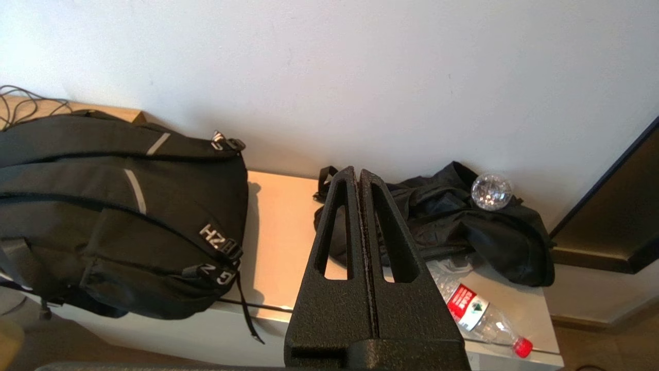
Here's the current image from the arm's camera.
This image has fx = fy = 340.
Input: Do you think the red-capped bottle at (477, 312) or the spot at pixel (208, 270) is closer to the camera? Format: JSON
Output: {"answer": "spot at pixel (208, 270)"}
Input: Give me the range from the camera to the spot at pixel (24, 206). I need it in m. Format: JSON
Output: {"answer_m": 0.458}
Input: Which one is closer to the lens, the spot at pixel (152, 45) or the spot at pixel (87, 97), in this image? Format: JSON
Output: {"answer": "spot at pixel (152, 45)"}
Input: How far are the red-capped bottle at (477, 312) and the spot at pixel (152, 45) from each other, in m? Format: JSON
Output: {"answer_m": 0.773}
Input: How far from the camera would you say the spot at pixel (444, 217) is, in m? Format: JSON
Output: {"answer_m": 0.646}
